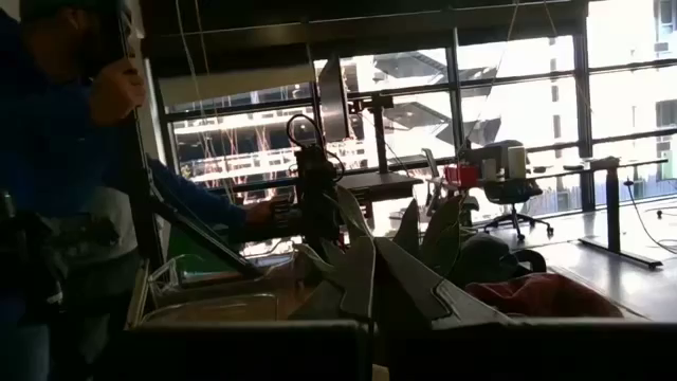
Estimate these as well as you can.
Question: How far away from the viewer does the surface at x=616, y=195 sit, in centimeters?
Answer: 298.8 cm.

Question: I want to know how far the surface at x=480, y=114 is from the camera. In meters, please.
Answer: 3.968 m.

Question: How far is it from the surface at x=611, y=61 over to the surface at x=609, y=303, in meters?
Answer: 4.822 m.

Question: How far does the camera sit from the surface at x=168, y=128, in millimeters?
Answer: 3805 mm.

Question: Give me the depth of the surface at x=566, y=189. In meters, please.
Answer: 4.019 m.

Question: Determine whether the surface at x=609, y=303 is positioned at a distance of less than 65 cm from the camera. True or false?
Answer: True.

